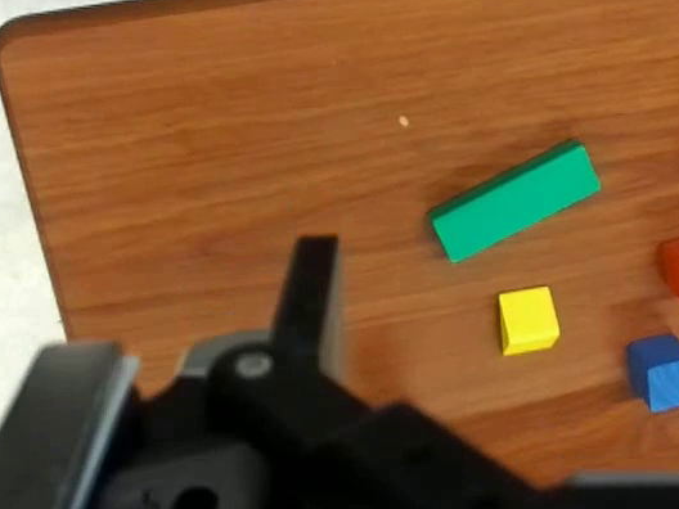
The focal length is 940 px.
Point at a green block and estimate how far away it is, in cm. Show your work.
Pixel: (489, 214)
Edges: (438, 238), (590, 163)
Apparent span = sqrt((590 - 438)^2 + (238 - 163)^2) = 169 px
Real span ≈ 9.3 cm
Distance from the camera = focal length * real span / apparent span = 940 * 9.3 / 169 = 51.7 cm
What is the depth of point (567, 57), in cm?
50.9
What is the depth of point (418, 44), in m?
0.49
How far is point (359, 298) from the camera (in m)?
0.53
